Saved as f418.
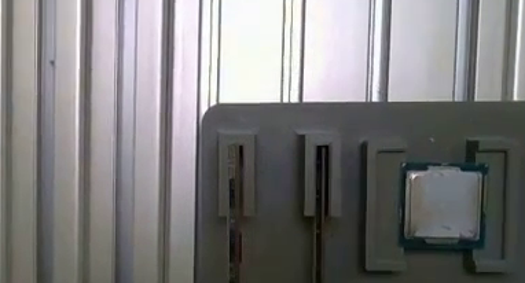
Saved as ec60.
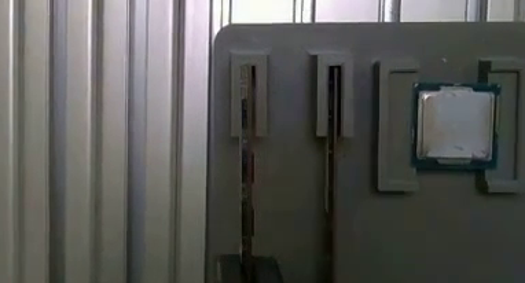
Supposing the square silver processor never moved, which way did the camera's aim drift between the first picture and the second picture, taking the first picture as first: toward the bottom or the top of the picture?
the bottom

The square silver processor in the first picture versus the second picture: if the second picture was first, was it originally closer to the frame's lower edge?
no

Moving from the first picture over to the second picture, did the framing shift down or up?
down

